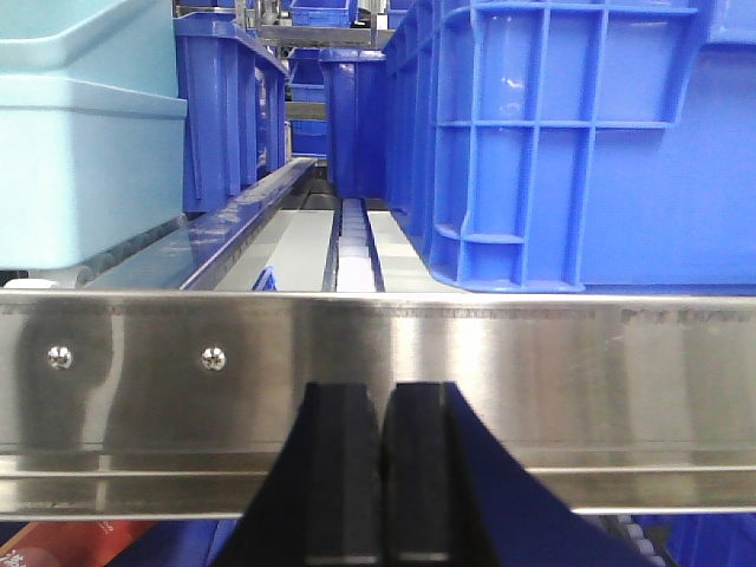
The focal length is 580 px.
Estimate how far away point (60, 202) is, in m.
0.310
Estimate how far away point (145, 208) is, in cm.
42.8
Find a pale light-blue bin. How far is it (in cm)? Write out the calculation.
Position in the image: (92, 152)
Edge pixels: (93, 84), (93, 255)
Size in the image = 255 - 84 = 171 px
True size ≈ 9.6 cm
Depth = focal length * true size / size in the image = 580 * 9.6 / 171 = 32.6 cm
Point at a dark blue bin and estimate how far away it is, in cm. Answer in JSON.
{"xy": [352, 71], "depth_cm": 67.5}
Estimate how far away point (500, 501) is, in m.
0.073
